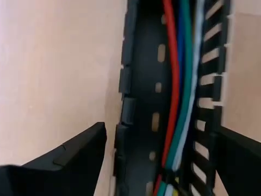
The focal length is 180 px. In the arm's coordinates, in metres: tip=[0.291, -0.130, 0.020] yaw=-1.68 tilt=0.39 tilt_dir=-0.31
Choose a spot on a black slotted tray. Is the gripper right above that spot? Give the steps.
Black slotted tray: at (145, 81)
Spot straight below the gripper: (153, 127)
Error right in the image ~ -0.006 m
Error up in the image ~ 0.033 m
Image right, in the arm's axes = (cos(yaw), sin(yaw)) = (cos(-1.68), sin(-1.68)) = (-0.109, -0.994)
Image up, in the arm's axes = (-sin(yaw), cos(yaw)) = (0.994, -0.109)
Move = error right * image right + error up * image up = -0.006 * (-0.109, -0.994) + 0.033 * (0.994, -0.109) = (0.033, 0.002) m
Target = tip + move = (0.291, -0.130) + (0.033, 0.002) = (0.324, -0.128) m
Distance to move = sqrt(0.033**2 + 0.002**2) = 0.033 m
Lined up (within 0.02 m)? 0.033 >= 0.02, so no
